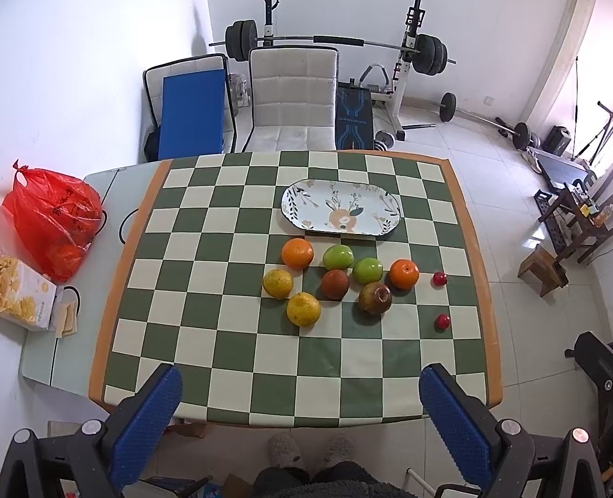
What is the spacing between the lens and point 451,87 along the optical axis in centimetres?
212.2

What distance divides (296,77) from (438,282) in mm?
1088

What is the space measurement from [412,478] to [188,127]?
1814 millimetres

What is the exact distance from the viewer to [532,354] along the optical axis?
1.172m

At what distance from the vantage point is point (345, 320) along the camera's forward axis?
53.9 cm

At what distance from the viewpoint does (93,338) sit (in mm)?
493

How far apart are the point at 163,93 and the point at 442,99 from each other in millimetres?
2346

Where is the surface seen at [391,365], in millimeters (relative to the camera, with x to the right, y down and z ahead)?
(161, 215, 493)

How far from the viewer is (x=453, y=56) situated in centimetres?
184.0

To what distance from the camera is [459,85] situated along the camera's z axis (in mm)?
2080

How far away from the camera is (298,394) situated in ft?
1.517

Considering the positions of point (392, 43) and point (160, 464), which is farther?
point (392, 43)

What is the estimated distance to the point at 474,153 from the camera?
203.6 cm

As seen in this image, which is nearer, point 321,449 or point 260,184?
point 260,184

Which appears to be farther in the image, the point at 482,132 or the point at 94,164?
the point at 482,132

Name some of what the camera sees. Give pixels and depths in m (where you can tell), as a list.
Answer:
- brown fruit [375,297]: 0.511 m
- table [480,291]: 0.579 m
- plate [341,206]: 0.679 m
- snack box [9,286]
- reddish fruit [335,284]: 0.529 m
- red bag [52,218]

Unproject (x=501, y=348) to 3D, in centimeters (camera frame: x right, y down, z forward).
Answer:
(102.9, 48.5, 119.4)

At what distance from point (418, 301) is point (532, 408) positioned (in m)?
1.290
